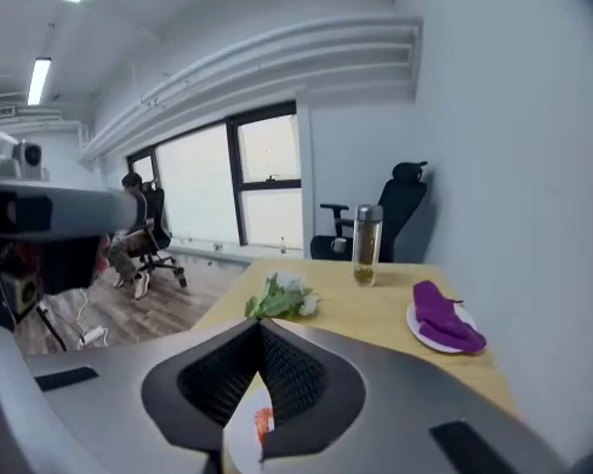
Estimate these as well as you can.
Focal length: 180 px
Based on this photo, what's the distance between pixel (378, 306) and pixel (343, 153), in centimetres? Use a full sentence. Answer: In the real scene, pixel (378, 306) and pixel (343, 153) are separated by 148.0 centimetres, point to point.
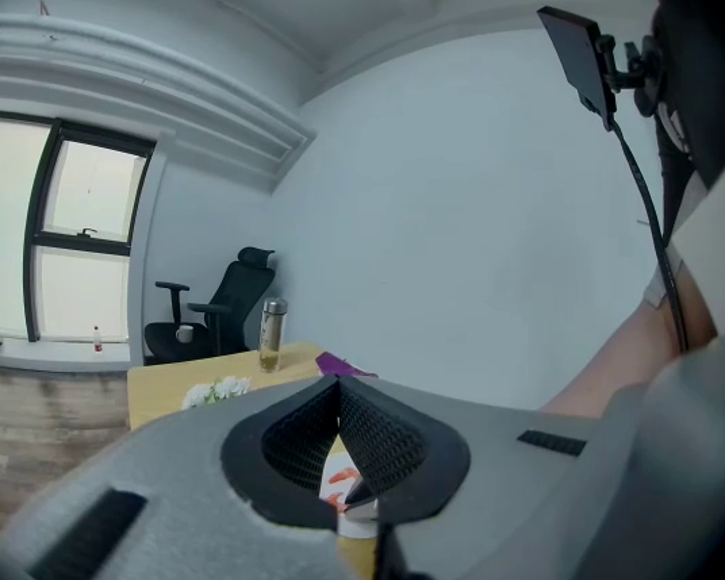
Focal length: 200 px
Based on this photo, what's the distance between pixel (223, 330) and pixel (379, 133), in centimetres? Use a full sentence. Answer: In the real scene, pixel (223, 330) and pixel (379, 133) are separated by 165.3 centimetres, point to point.
